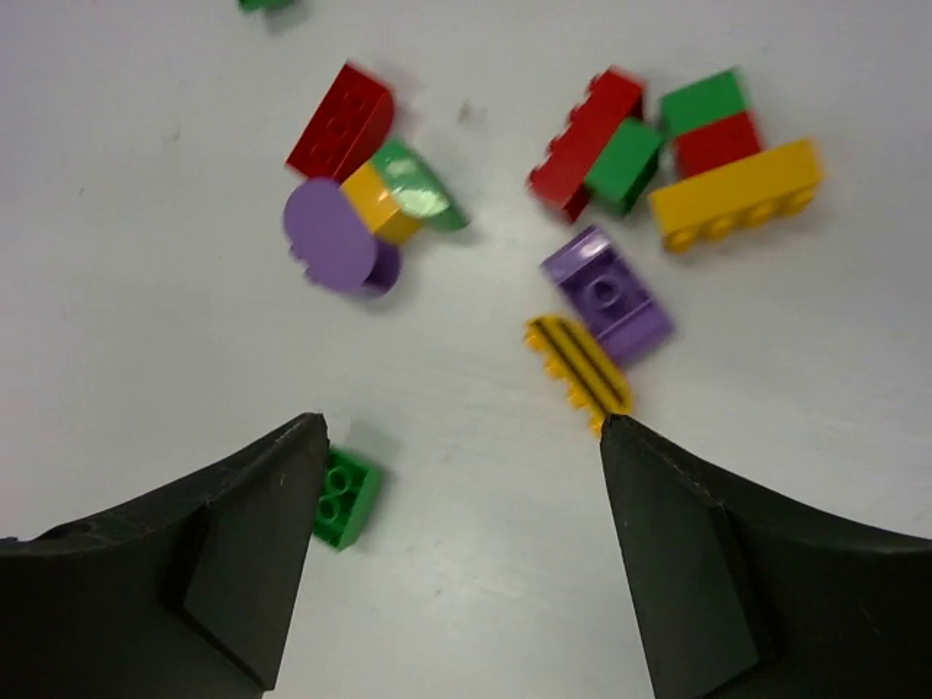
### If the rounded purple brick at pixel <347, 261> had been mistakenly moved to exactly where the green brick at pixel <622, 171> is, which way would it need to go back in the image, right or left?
Left

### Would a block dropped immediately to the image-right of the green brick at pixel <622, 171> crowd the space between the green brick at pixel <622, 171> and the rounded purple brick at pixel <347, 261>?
No

